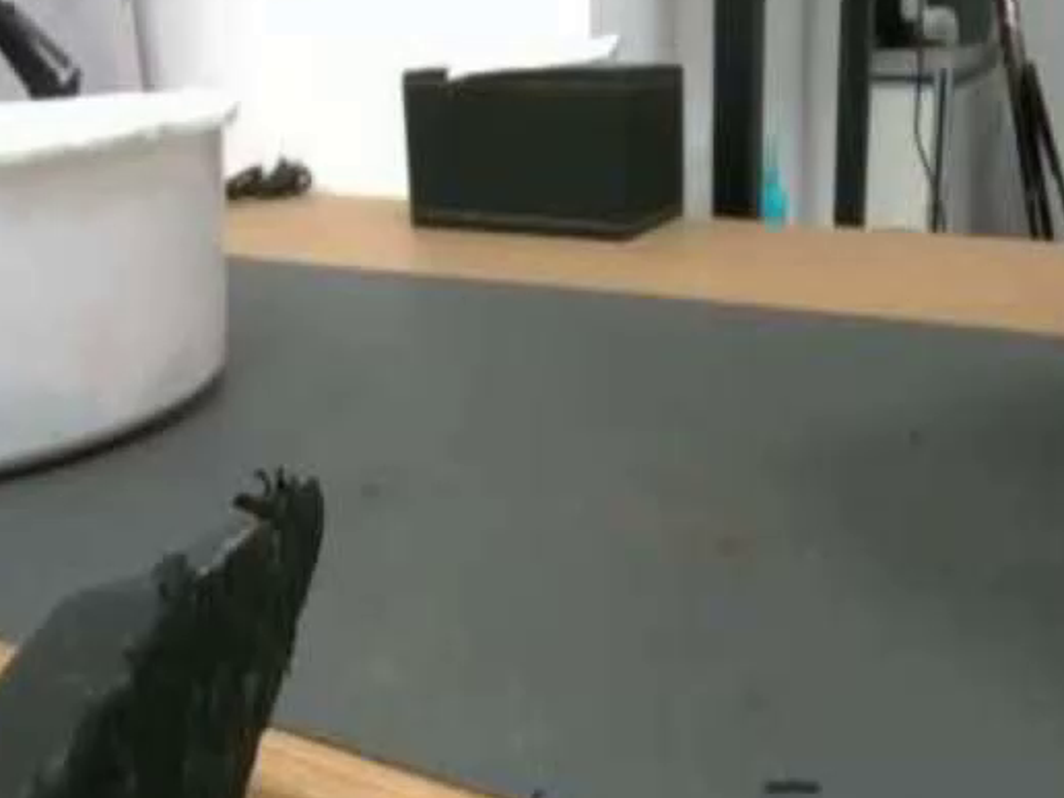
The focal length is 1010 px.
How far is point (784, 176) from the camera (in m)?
1.397
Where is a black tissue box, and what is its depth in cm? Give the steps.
Location: (566, 149)
Endpoints: (409, 151), (681, 151)
Apparent size = 681 − 409 = 272 px
Actual size ≈ 22.4 cm
Distance from the camera = focal length × actual size / apparent size = 1010 × 22.4 / 272 = 83.2 cm
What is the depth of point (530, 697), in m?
0.285
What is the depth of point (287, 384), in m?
0.509
